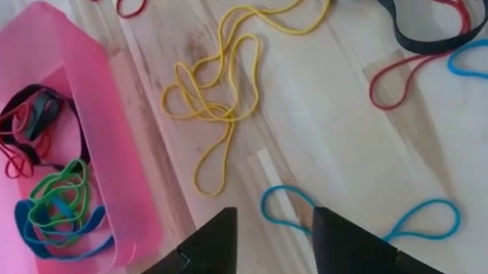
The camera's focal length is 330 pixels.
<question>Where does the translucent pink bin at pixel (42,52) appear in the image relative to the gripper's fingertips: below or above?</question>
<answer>above</answer>
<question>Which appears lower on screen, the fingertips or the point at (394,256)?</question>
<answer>the point at (394,256)</answer>
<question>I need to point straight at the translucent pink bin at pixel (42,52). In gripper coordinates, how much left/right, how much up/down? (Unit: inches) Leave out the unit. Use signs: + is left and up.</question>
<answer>[9.3, 2.0]</answer>
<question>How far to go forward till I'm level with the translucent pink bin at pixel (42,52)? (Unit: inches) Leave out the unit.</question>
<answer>11.0</answer>
